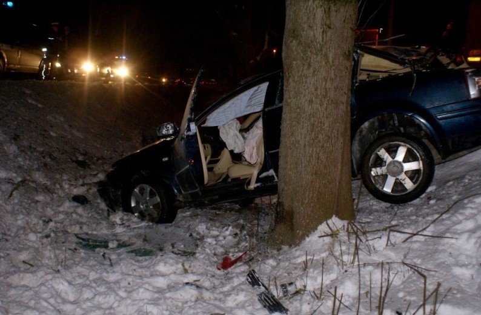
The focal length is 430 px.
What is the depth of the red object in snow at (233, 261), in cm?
449.6
